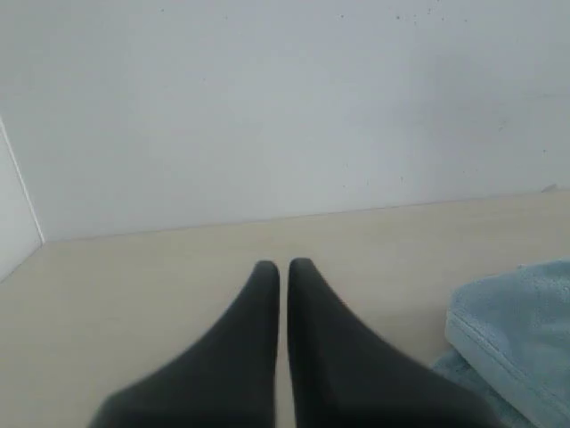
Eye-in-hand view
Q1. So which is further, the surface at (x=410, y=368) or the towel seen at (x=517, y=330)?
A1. towel seen at (x=517, y=330)

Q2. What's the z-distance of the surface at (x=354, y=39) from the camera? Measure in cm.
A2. 59.0

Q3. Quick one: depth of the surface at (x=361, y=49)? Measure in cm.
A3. 59.4

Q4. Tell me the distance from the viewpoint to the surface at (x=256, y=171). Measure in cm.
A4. 67.4

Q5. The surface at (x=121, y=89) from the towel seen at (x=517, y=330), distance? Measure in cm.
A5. 56.4

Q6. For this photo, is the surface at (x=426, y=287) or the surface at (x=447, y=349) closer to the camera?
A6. surface at (x=447, y=349)

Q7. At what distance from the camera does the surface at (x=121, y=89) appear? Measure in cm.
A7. 62.7

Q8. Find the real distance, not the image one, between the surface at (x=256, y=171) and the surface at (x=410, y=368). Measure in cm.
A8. 61.4

